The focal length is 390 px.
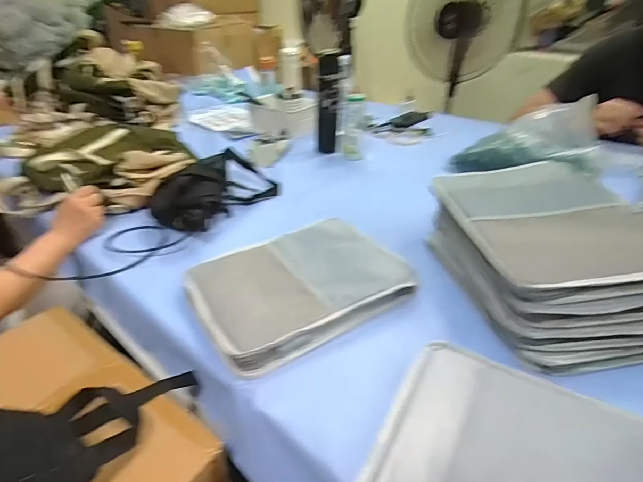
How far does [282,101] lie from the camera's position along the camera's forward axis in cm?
125.9

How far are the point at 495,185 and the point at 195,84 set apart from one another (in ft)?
4.912

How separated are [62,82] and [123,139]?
59.3 cm

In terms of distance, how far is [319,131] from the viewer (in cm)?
111.9

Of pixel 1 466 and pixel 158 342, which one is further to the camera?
pixel 158 342

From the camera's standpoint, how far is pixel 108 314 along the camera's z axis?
2.293 feet

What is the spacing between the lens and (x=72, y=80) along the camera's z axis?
1.393 m

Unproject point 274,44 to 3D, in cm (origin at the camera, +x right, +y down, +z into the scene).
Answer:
(-29.8, -121.2, 236.4)

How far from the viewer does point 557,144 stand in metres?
1.004

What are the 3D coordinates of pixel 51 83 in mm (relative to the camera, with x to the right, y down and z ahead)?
(-1035, -603, 1407)

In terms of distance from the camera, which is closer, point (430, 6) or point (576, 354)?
point (576, 354)

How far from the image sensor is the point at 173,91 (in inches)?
51.27

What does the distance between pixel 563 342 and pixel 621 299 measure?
0.078 metres

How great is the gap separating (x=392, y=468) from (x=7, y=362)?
534mm

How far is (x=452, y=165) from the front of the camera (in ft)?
3.209

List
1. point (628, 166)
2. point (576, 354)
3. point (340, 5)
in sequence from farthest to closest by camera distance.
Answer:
point (340, 5)
point (628, 166)
point (576, 354)

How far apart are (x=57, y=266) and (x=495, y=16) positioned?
5.674 ft

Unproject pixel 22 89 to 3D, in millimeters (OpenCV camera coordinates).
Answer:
(-1244, -630, 1517)

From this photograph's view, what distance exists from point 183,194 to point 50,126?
0.810 metres

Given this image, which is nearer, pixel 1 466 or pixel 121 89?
pixel 1 466

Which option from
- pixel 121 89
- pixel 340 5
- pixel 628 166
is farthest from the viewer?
pixel 340 5

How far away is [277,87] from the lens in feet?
4.410

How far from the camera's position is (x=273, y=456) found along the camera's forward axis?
1.417 feet
